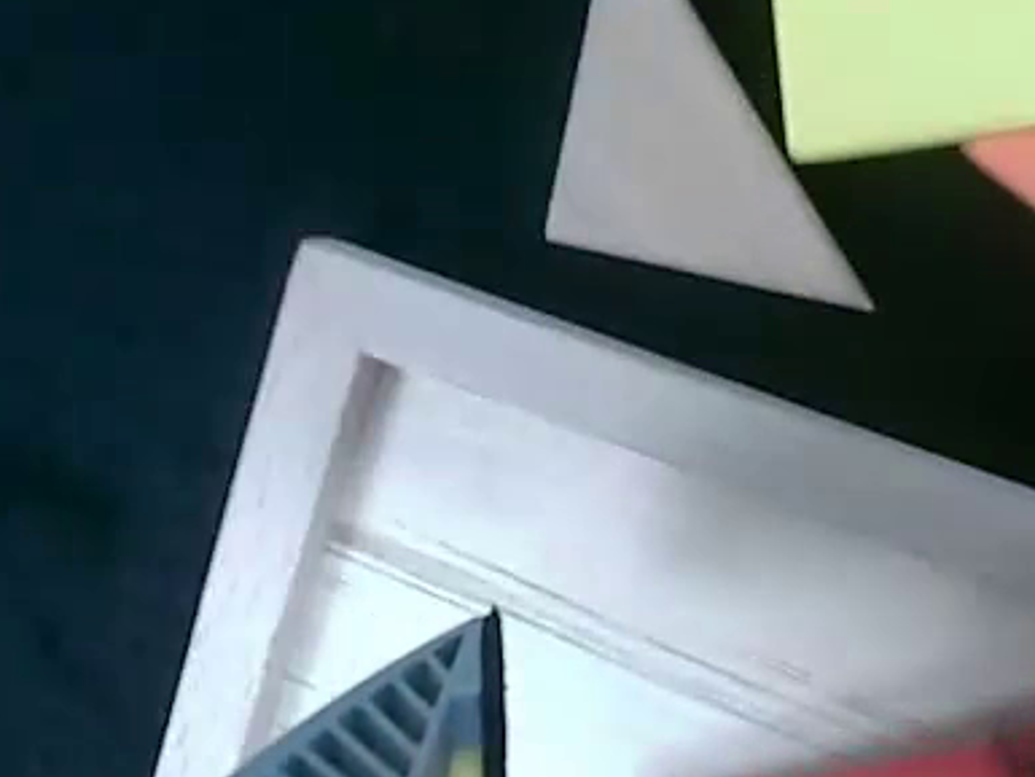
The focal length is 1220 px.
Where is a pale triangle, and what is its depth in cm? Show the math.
Location: (673, 138)
Edge pixels: (546, 221), (748, 97)
Size in the image = sqrt((748 - 546)^2 + (221 - 97)^2) = 237 px
Physical size ≈ 2.4 cm
Distance from the camera = focal length * physical size / size in the image = 1220 * 2.4 / 237 = 12.4 cm
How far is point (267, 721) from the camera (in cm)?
14.6
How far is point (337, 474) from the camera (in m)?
0.14
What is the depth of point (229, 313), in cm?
13.9
